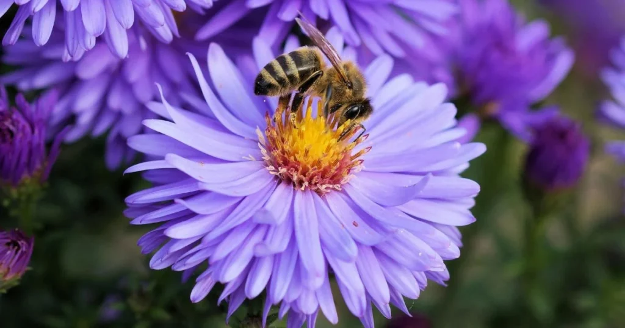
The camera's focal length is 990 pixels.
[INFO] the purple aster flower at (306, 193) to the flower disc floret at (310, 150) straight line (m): 0.006
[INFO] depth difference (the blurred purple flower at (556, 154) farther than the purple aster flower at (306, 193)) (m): 0.029
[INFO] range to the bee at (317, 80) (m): 0.116
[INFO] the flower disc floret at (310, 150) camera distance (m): 0.117
